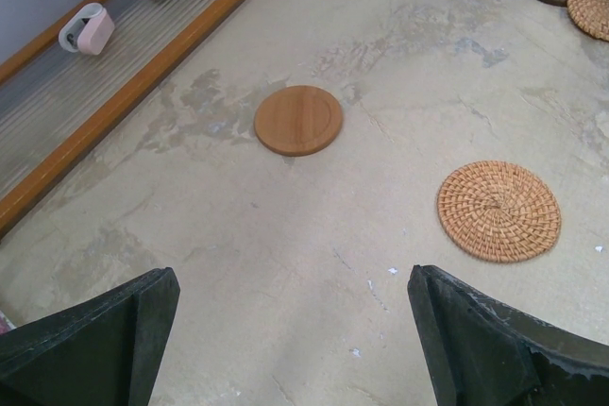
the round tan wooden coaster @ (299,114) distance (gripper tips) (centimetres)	29.3
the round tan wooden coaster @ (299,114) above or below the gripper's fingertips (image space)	above
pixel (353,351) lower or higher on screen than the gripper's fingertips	lower
